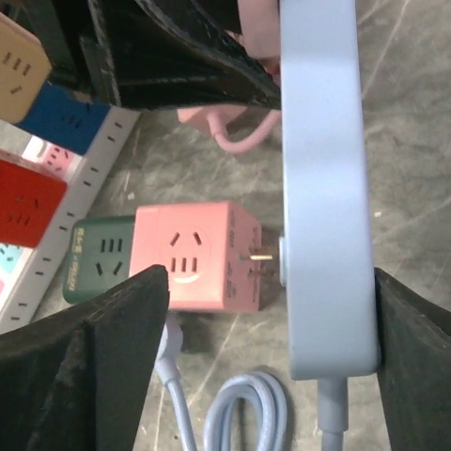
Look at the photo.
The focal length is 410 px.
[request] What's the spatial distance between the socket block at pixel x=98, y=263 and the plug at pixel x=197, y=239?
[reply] About 7.4 cm.
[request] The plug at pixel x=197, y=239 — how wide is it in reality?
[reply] About 6.6 cm.
